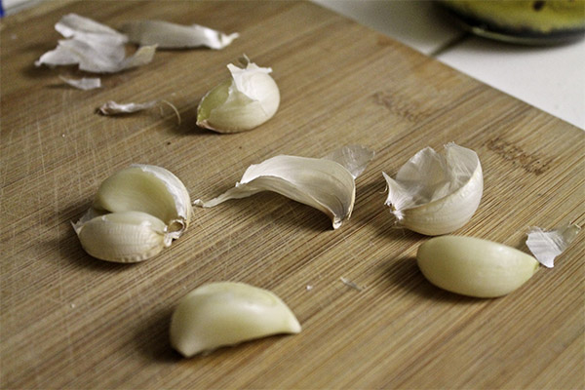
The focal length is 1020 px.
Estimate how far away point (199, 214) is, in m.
0.252
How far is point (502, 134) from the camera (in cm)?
27.4
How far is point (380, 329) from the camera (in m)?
0.224
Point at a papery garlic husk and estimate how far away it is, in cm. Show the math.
Position in the image: (303, 182)
Opposite edges: (194, 202), (354, 180)
Apparent size = sqrt((354 - 194)**2 + (202 - 180)**2) = 162 px
True size ~ 4.0 cm
Distance = focal length * true size / apparent size = 1020 * 4.0 / 162 = 25.2 cm
